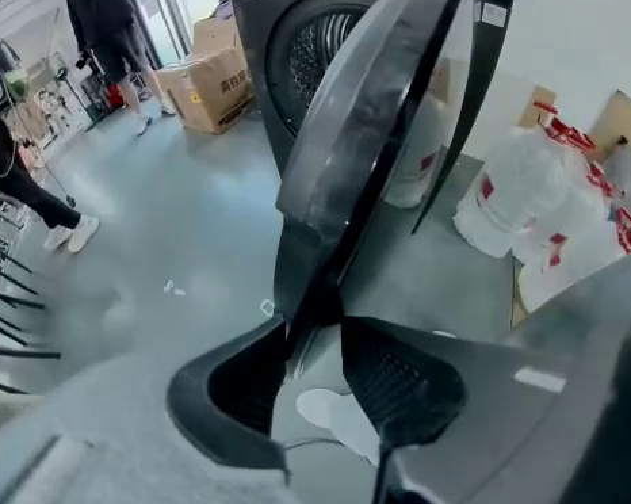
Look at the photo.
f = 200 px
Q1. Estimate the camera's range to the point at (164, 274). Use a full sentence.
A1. From the lens, the point at (164, 274) is about 746 millimeters away.

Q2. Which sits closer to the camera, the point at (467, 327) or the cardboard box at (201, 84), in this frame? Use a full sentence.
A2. In the comparison between the point at (467, 327) and the cardboard box at (201, 84), the closer to the camera is the point at (467, 327).

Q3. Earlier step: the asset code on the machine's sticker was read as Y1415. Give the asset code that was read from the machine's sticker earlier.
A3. The asset code read earlier was Y1415.

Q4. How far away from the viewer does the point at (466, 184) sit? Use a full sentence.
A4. Measured from the camera, the point at (466, 184) is 817 millimeters away.

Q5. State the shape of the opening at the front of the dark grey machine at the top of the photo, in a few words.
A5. Round

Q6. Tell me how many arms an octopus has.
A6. An octopus has eight arms.

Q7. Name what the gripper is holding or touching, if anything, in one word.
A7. Door

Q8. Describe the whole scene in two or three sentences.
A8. A gripper with two black pads is closed on a dark, curved panel in front of a dark grey machine with a round opening. White plastic bags with red tops sit on the right, and a cardboard box stands on the left. Two people are partly visible in the background on a grey floor.

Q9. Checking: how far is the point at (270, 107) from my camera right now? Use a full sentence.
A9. From the viewpoint of this photo, the point at (270, 107) is 522 millimeters away.

